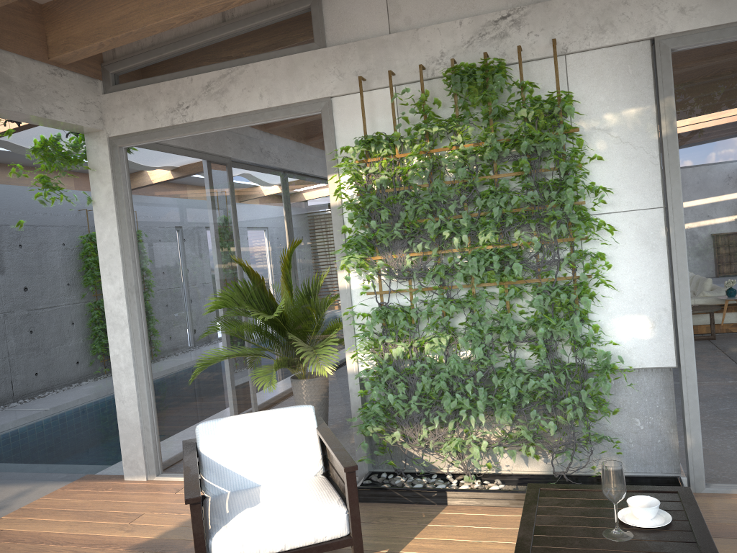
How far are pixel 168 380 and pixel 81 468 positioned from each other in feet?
5.39

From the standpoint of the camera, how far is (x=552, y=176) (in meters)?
3.71

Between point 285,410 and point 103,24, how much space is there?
279 cm

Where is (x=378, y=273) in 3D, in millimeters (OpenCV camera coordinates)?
(67, -16, 4120)

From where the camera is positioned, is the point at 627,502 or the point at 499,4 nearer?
the point at 627,502

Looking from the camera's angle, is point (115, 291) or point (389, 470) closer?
point (389, 470)

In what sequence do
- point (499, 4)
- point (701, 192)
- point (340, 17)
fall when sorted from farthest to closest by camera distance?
point (340, 17) > point (499, 4) > point (701, 192)

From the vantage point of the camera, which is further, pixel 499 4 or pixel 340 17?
pixel 340 17

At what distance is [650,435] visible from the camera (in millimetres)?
3885

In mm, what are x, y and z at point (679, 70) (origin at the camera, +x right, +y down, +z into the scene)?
(1779, -1181, 3656)

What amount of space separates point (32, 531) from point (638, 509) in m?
3.73

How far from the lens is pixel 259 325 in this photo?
15.1ft

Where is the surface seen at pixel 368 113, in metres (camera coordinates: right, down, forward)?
(0.00, -1.08, 4.22)

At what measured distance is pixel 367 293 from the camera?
416 cm

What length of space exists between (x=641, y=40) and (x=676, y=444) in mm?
2394

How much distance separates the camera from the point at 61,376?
9.71 metres

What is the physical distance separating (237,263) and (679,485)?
3.18 m

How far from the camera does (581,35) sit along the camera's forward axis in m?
3.75

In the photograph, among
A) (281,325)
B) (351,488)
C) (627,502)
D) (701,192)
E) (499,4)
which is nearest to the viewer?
(627,502)

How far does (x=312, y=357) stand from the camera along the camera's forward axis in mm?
4494

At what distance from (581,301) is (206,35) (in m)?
3.13

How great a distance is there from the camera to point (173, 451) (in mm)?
4914

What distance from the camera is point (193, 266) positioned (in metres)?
4.75
